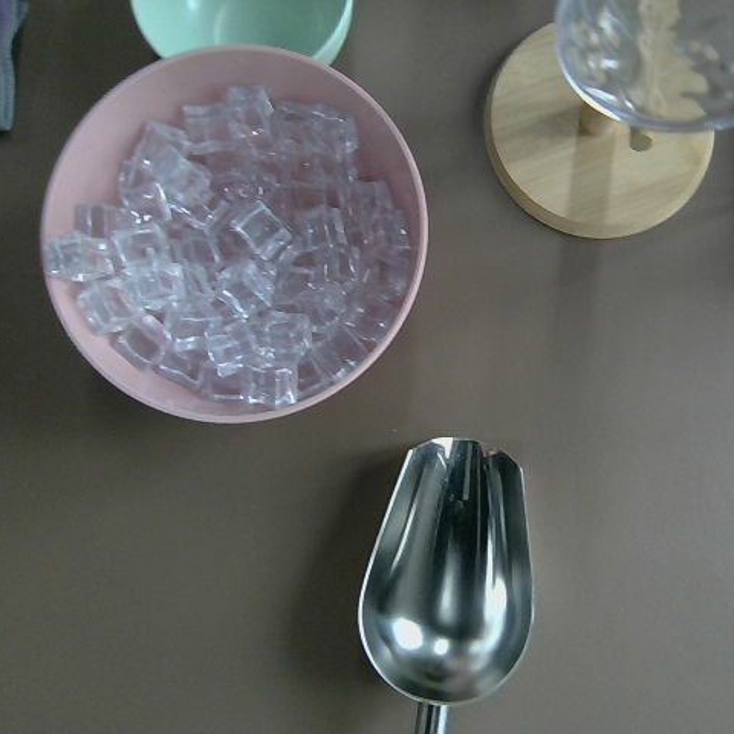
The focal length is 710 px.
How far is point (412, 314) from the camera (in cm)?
45.5
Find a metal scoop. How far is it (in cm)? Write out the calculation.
Pixel: (445, 603)
Endpoints: (363, 585), (531, 585)
Size in the image = 531 - 363 = 168 px
True size: about 9.6 cm
Depth = focal length * true size / size in the image = 710 * 9.6 / 168 = 40.6 cm
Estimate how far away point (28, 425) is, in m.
0.445
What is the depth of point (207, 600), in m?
0.432
